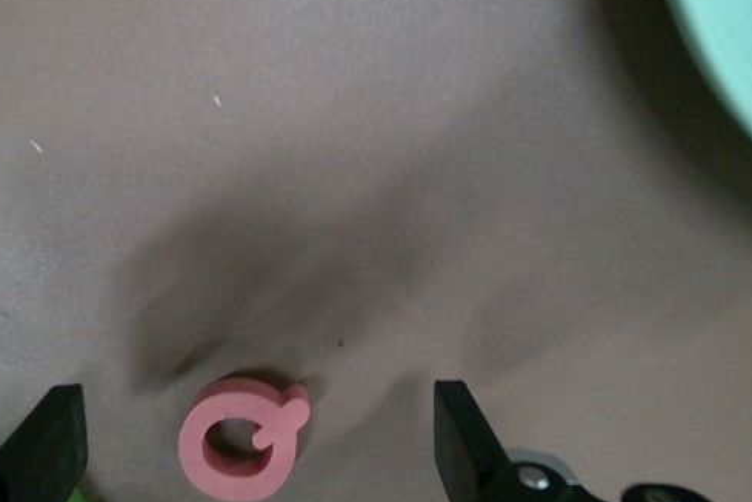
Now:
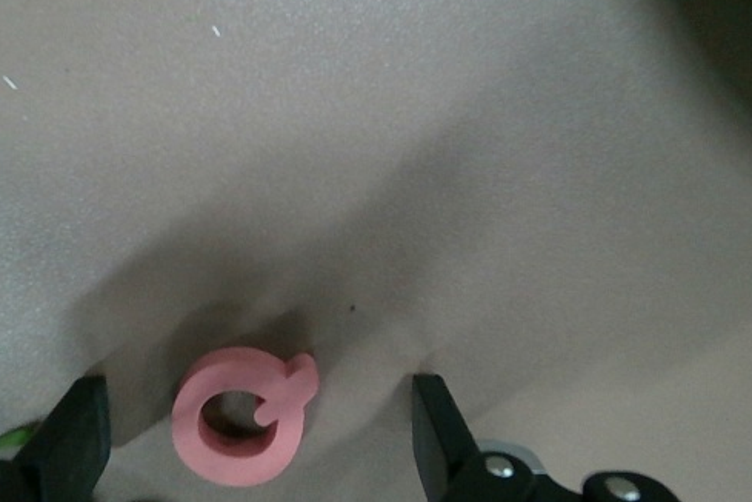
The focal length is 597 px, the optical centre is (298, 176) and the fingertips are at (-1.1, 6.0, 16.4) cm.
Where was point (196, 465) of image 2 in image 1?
[200, 483]
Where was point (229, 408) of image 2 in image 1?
[231, 433]
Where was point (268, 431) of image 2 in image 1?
[265, 454]
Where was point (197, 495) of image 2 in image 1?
out of view
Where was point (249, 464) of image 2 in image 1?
[249, 482]
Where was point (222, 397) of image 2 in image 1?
[224, 423]
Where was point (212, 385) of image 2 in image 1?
[215, 413]
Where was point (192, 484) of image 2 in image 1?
[198, 499]
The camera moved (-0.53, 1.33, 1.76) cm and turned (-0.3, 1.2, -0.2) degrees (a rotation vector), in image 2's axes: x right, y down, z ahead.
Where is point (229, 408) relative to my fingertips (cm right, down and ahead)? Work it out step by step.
Match in image 1: (231, 433)
Lens distortion: small
With the camera's turn undone = (231, 433) rotated by (0.3, -1.2, 0.2) degrees = (218, 430)
Shift in y = 430 - 408 = 22 px
Pixels from centre = 430 - 176 = 254 px
Depth = (focal length × move down - pixels from centre × move ahead) / shift = (597 × 1.33 - 254 × 1.76) / 22 = (794.01 - 447.04) / 22 = 346.97 / 22 = 15.8 cm
Right of the camera = (x - centre x) × depth / focal length = (229 - 298) × 15.8 / 597 = -1.8 cm
Down from the camera = (y - centre y) × depth / focal length = (408 - 176) × 15.8 / 597 = 6.1 cm
Offset = (right, down, depth) - fingertips = (-1.8, 6.1, 15.8) - (-1.1, 6.0, 16.4) = (-0.7, 0.1, -0.6) cm
Would the fingertips close on that exact spot? yes
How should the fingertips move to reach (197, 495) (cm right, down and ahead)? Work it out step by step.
Match in image 1: out of view, so can't triangulate
Depth by eye ≈ 15.4 cm
Right of the camera = (x - centre x) × depth / focal length = (197 - 298) × 15.4 / 597 = -2.6 cm
Down from the camera = (y - centre y) × depth / focal length = (495 - 176) × 15.4 / 597 = 8.2 cm
Offset = (right, down, depth) - fingertips = (-2.6, 8.2, 15.4) - (-1.1, 6.0, 16.4) = (-1.5, 2.2, -1.0) cm
Would the fingertips close on that exact spot? no
